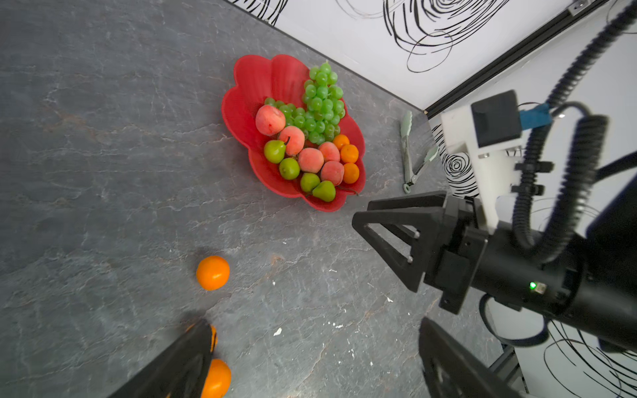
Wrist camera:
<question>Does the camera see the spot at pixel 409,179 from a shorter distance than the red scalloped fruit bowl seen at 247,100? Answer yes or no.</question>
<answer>No.</answer>
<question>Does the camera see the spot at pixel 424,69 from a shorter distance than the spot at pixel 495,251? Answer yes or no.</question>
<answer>No.</answer>
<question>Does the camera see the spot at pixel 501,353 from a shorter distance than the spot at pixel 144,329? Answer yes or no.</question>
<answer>No.</answer>
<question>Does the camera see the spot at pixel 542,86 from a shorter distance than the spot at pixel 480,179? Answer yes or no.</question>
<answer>No.</answer>
